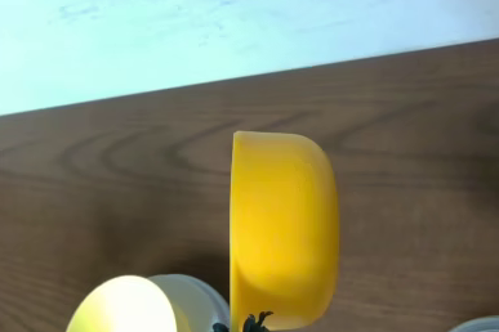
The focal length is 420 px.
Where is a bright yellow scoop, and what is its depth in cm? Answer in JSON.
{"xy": [283, 196], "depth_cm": 11.0}
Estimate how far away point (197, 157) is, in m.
0.493
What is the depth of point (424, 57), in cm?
41.6
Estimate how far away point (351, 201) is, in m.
0.386
